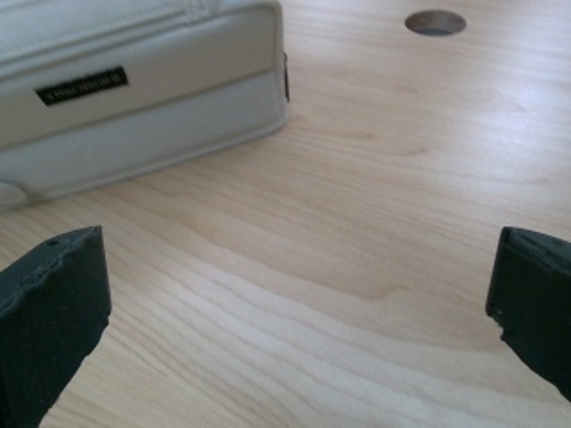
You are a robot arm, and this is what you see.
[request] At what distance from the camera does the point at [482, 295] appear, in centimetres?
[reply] 17.7 centimetres.
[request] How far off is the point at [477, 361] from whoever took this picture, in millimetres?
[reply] 160 millimetres.
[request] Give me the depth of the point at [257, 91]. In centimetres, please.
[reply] 22.8 centimetres.
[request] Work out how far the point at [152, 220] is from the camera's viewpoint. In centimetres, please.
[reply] 21.8 centimetres.
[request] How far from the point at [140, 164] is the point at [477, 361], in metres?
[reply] 0.202 metres.
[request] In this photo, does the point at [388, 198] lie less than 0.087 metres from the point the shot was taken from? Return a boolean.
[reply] False
